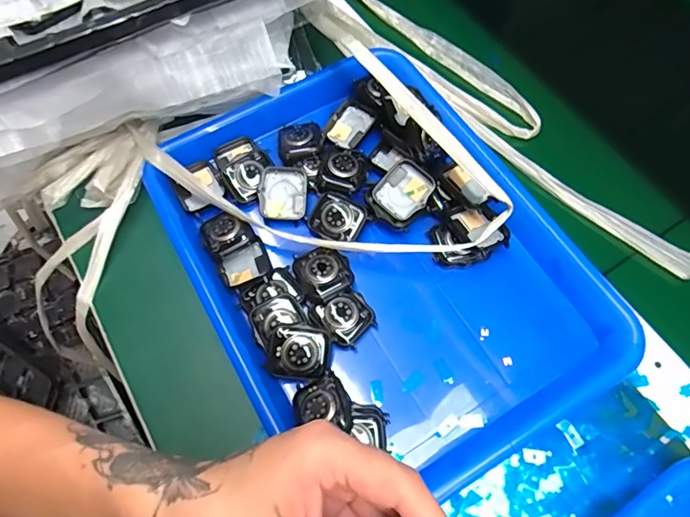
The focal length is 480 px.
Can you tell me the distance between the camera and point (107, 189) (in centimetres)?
37.1

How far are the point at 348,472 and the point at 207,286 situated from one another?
0.647ft

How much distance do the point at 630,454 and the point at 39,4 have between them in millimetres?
482

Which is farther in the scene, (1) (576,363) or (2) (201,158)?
(2) (201,158)

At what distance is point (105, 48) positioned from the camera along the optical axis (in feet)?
1.064

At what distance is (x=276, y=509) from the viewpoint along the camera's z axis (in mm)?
205

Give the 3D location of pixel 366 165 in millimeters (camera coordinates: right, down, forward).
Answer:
(18, -76, 389)

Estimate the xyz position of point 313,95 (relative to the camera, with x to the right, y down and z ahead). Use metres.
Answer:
(-0.028, -0.144, 0.421)

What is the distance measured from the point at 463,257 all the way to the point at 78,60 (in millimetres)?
304

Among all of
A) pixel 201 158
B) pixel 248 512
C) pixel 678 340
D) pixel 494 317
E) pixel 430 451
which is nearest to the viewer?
pixel 248 512

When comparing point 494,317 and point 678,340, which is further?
point 678,340

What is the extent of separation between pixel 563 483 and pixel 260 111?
359 millimetres

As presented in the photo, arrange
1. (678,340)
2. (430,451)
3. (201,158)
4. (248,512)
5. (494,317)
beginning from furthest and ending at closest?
(678,340), (201,158), (494,317), (430,451), (248,512)

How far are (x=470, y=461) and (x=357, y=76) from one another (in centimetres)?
32.5

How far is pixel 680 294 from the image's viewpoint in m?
0.672

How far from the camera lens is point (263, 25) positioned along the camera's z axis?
1.181 ft

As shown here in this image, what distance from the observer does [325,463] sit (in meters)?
0.205

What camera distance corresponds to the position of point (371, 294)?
1.183 feet

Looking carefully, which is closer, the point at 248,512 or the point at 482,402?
the point at 248,512

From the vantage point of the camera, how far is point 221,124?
1.319ft

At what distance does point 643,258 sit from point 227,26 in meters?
0.362

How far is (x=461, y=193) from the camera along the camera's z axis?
14.48 inches

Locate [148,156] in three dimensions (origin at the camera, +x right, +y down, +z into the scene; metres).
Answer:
(-0.161, -0.083, 0.391)
